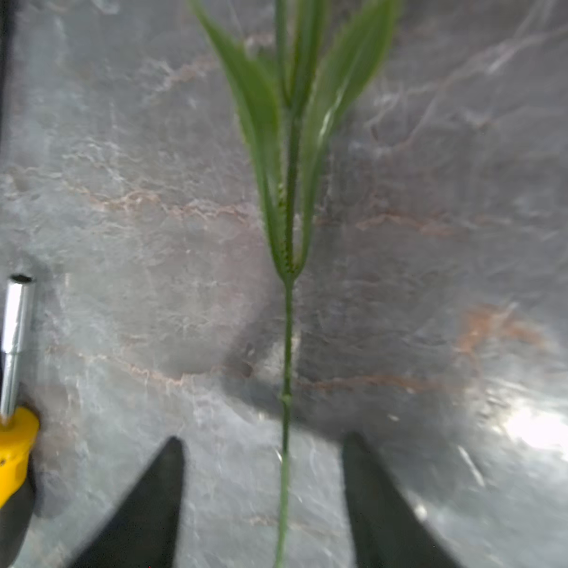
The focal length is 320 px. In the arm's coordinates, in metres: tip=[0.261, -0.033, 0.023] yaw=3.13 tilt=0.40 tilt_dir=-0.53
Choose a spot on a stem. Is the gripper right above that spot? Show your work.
Stem: at (289, 282)
Where the gripper would land: (274, 425)
Gap right in the picture ~ 0.004 m
Gap up in the picture ~ 0.048 m
Picture right, in the arm's axes = (cos(yaw), sin(yaw)) = (cos(3.13), sin(3.13)) = (-1.000, 0.012)
Picture up, in the arm's axes = (-sin(yaw), cos(yaw)) = (-0.012, -1.000)
Move = gap right * picture right + gap up * picture up = 0.004 * (-1.000, 0.012) + 0.048 * (-0.012, -1.000) = (-0.005, -0.048) m
Goal = tip + move = (0.261, -0.033) + (-0.005, -0.048) = (0.256, -0.081) m
Length of the move = sqrt((-0.005)**2 + (-0.048)**2) = 0.048 m
Lined up (within 0.02 m)? 0.048 >= 0.02, so no
